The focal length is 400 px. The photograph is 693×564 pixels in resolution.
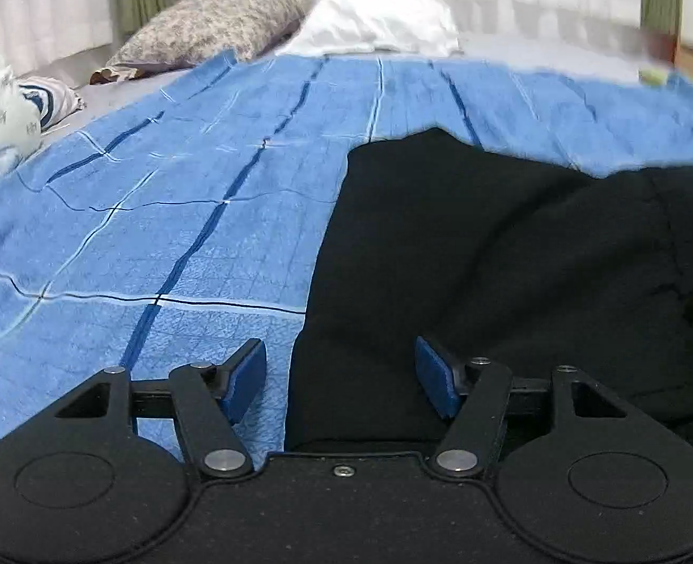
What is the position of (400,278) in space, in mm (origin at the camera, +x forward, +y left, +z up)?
(184, -25, 2)

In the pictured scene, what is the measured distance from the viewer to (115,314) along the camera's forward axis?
197 millimetres

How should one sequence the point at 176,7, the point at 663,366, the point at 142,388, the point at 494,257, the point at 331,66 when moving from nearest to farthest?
the point at 142,388 < the point at 663,366 < the point at 494,257 < the point at 331,66 < the point at 176,7

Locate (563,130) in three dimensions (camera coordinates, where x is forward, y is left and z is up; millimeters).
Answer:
(380, -251, 169)

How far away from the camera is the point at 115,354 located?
17.6cm

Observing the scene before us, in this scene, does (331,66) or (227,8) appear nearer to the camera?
(331,66)

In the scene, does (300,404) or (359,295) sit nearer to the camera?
(300,404)

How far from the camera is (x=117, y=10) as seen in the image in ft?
3.81

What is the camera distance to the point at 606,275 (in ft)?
0.57

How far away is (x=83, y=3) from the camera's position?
0.97 m

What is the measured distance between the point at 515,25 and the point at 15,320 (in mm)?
1789

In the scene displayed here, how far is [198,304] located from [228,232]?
0.07 m

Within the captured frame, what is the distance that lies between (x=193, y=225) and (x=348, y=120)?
0.727 ft

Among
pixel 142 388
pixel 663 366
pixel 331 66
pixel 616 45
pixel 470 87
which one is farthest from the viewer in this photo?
pixel 616 45

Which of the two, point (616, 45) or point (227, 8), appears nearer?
point (227, 8)

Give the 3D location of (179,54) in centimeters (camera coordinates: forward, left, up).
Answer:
(83.2, 43.5, 57.8)

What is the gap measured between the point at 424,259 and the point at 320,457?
14.0 centimetres

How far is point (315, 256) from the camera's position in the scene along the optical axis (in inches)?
8.92

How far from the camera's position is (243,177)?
31.6cm

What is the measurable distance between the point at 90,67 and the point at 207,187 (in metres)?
1.49

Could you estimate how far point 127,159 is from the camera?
0.38 metres

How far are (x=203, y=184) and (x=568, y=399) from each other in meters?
0.31

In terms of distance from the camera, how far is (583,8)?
110.6cm
